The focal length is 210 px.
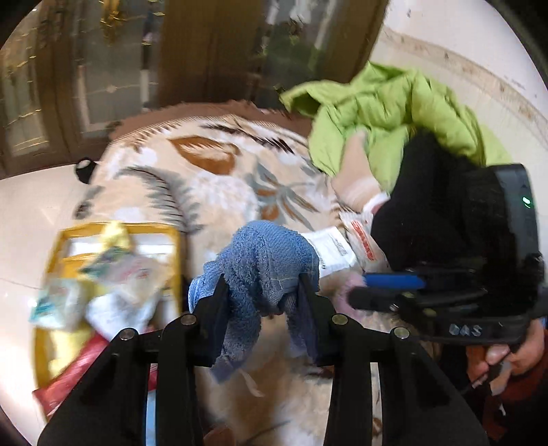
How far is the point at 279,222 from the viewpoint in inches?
12.91

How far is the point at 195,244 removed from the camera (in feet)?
0.890

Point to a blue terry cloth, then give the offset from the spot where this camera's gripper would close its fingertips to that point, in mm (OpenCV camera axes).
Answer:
[264, 271], offset (0, -10, -20)

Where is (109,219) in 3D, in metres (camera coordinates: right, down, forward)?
(-0.232, -0.008, 0.256)

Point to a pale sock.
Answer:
(356, 172)

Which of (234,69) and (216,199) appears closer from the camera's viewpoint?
(216,199)

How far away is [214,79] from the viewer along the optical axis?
783mm

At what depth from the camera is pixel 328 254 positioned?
0.301 metres

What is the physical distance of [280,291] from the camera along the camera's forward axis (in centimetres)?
11.0

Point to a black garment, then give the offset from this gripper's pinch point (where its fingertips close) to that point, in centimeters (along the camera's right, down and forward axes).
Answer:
[428,213], offset (31.7, -5.6, 18.4)

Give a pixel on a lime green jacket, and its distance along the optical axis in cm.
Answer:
(387, 103), 40.7 cm

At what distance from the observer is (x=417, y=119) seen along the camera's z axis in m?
0.359

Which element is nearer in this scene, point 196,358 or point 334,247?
point 196,358

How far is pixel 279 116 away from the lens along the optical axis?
55.8cm

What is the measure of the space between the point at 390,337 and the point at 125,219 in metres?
0.327

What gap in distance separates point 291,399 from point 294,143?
0.503 meters

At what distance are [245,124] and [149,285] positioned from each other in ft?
1.462

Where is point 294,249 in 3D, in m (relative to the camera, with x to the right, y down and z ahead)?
(0.018, 0.015, 0.123)

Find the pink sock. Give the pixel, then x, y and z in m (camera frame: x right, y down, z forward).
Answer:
(353,285), at (0.073, 0.049, 0.156)

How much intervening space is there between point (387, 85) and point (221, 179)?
0.497 meters

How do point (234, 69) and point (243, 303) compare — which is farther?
point (234, 69)

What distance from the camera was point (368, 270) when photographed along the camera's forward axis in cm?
29.2

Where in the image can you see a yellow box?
[65, 247]
